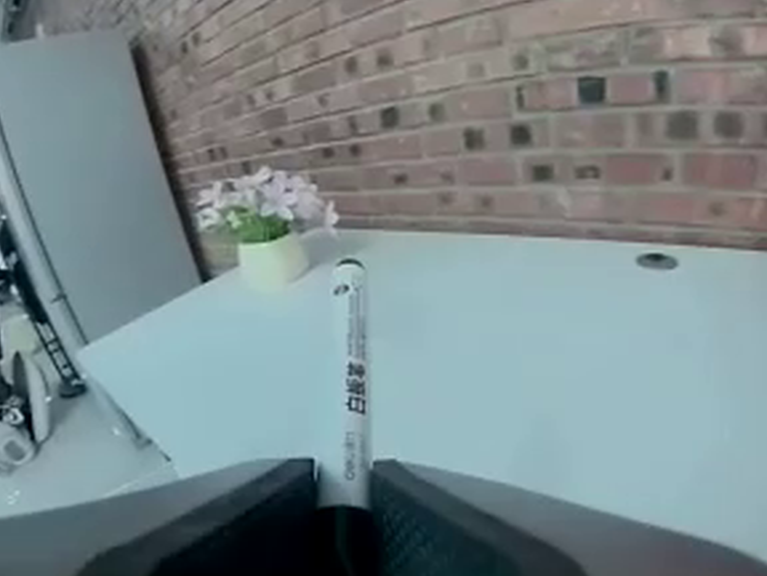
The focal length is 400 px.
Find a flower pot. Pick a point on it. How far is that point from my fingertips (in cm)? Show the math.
Where the fingertips would meet: pixel (321, 452), depth ≈ 10.7 cm
Flower pot: pixel (264, 262), depth ≈ 70.1 cm
Ahead = object depth − fingertip depth = 70.1 − 10.7 = 59.4 cm
Right of the fingertips ≈ -13.7 cm
Down from the fingertips ≈ -5.4 cm
Distance = √(ahead² + right² + down²) = √(59.4² + (-13.7)² + (-5.4)²) = 61.2 cm
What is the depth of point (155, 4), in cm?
116.8
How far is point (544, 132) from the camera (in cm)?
60.3
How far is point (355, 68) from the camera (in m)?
0.793
